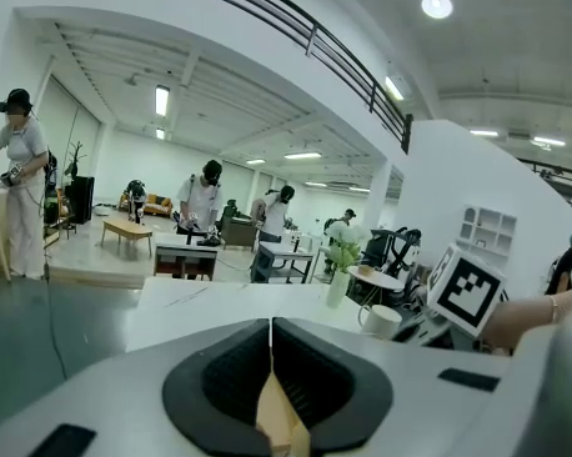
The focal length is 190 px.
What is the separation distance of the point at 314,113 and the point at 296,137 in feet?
4.13

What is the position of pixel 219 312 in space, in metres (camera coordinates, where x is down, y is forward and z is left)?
(0.205, 0.413, 0.159)

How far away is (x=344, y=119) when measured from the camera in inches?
90.27

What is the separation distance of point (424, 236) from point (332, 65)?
3322 mm

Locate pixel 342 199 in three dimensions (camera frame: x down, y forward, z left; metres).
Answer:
(-0.866, 5.453, -1.682)

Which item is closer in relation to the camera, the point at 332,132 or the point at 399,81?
the point at 332,132

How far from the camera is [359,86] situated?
8.807ft

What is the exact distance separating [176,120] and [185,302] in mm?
4885

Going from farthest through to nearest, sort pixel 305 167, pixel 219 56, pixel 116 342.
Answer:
1. pixel 305 167
2. pixel 219 56
3. pixel 116 342

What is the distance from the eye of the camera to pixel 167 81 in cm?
211.7

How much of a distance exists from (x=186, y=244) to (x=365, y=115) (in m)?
2.97

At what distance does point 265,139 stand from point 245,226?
206.8cm

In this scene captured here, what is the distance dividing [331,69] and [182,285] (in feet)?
10.46

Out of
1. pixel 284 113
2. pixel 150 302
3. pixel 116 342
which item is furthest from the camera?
pixel 284 113

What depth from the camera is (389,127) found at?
3.34 metres

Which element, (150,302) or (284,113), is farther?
(284,113)

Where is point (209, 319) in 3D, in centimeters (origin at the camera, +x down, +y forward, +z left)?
(20.7, 38.0, 17.1)

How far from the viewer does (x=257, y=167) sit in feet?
17.74

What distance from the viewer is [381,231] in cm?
269.6

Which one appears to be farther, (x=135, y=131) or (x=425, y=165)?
(x=135, y=131)

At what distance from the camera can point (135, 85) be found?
5.500 ft

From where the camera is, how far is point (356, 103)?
7.717 ft

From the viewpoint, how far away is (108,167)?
12.224 ft
